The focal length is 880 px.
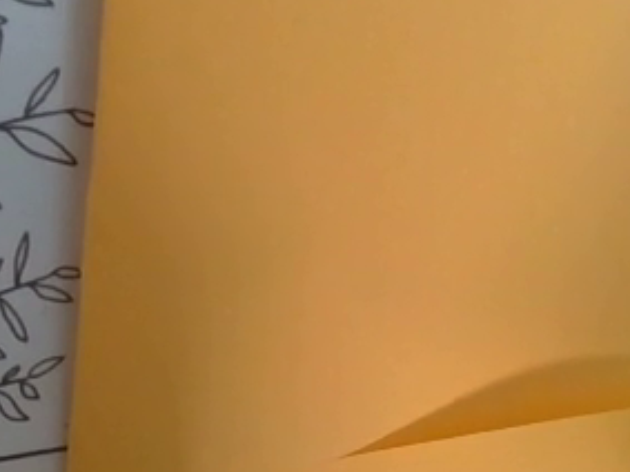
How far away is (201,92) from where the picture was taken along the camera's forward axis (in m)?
0.074

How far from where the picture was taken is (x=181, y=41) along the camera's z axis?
0.234ft

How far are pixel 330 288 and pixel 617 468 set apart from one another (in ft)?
0.249

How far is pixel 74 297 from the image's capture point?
0.072 metres

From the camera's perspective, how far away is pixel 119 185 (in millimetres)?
71

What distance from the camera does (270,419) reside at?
9.1 centimetres

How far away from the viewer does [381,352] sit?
100mm

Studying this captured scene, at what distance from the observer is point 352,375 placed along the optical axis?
0.320 feet

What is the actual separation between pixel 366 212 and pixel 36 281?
3.6cm

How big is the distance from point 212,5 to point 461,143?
36 millimetres

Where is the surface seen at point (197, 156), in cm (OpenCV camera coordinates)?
(-1.0, -0.7, 7.6)

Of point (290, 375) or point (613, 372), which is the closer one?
point (290, 375)

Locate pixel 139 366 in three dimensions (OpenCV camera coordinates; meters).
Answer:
(-0.016, 0.012, 0.078)

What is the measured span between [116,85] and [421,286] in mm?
45

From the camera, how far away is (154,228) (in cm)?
7.5

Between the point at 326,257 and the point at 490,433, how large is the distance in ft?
0.144

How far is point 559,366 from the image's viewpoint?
0.408 feet

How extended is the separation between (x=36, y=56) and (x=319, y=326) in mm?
42

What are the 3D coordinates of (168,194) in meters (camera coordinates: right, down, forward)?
(-0.013, -0.004, 0.075)
